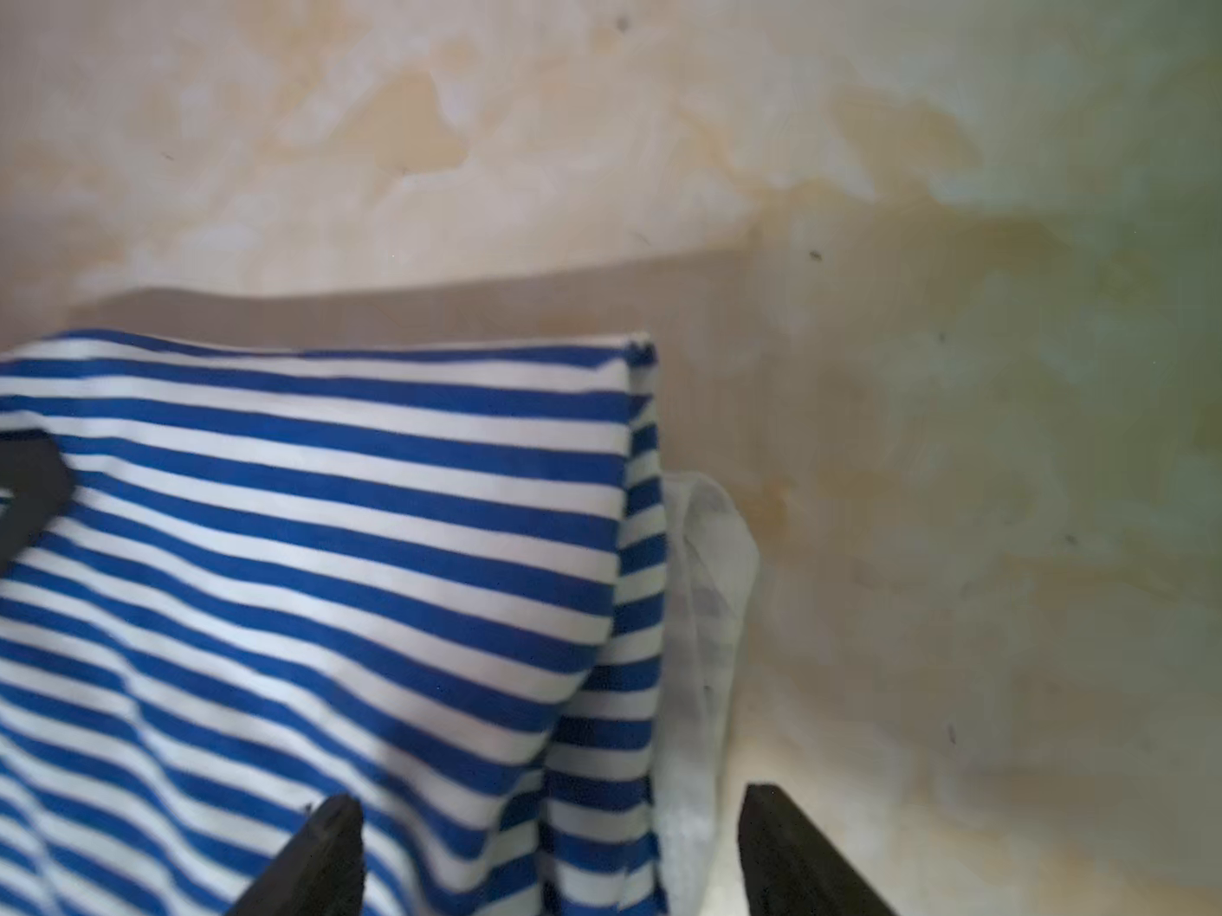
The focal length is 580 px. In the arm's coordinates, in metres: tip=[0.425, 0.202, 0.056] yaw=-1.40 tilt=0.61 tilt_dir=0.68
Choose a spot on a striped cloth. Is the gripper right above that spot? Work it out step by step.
Striped cloth: pixel (341, 586)
Spot straight below the gripper: (568, 801)
Gap right in the image: about -0.043 m
Gap up in the image: about 0.037 m
Image right, in the arm's axes = (cos(yaw), sin(yaw)) = (cos(-1.40), sin(-1.40)) = (0.170, -0.985)
Image up, in the arm's axes = (-sin(yaw), cos(yaw)) = (0.985, 0.170)
Move = gap right * image right + gap up * image up = -0.043 * (0.170, -0.985) + 0.037 * (0.985, 0.170) = (0.029, 0.049) m
New position = tip + move = (0.425, 0.202) + (0.029, 0.049) = (0.454, 0.251) m
Distance to move = sqrt(0.029^2 + 0.049^2) = 0.057 m
Lined up (within 0.02 m)? 0.057 >= 0.02, so no
